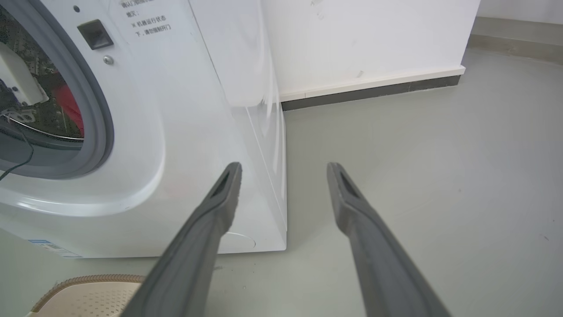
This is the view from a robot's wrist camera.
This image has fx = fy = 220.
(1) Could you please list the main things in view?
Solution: Washing machine, basket, gripper fingers, wall, floor
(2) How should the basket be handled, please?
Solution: Grip it gently by its rim
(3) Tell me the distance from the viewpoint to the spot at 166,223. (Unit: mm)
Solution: about 390 mm
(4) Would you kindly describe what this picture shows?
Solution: A gripper's two grey fingers point towards a grey floor beside a white front-loading washing machine, with part of a beige basket at the bottom left and a pale wall behind.
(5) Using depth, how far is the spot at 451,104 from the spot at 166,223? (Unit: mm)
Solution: about 940 mm
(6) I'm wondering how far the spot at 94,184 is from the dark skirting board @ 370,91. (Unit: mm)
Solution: about 875 mm
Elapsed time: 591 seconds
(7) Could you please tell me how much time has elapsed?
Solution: 591 seconds
